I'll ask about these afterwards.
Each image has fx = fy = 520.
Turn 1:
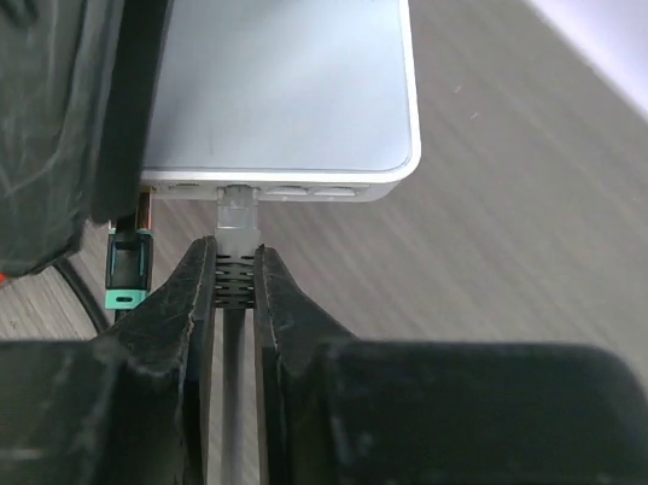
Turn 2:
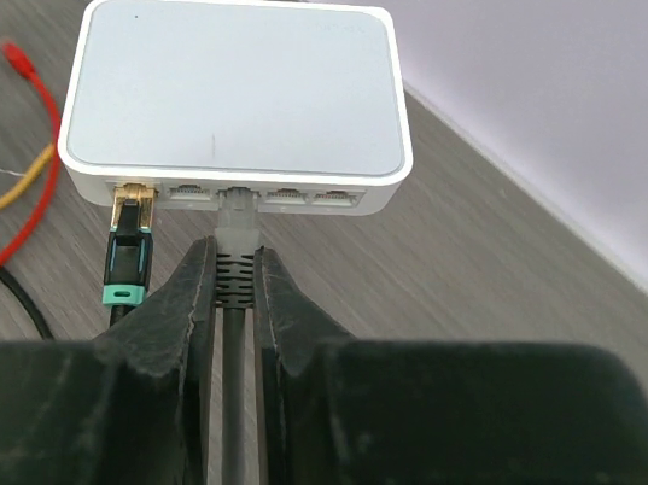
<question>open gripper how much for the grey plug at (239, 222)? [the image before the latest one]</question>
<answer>Maybe 11mm.</answer>
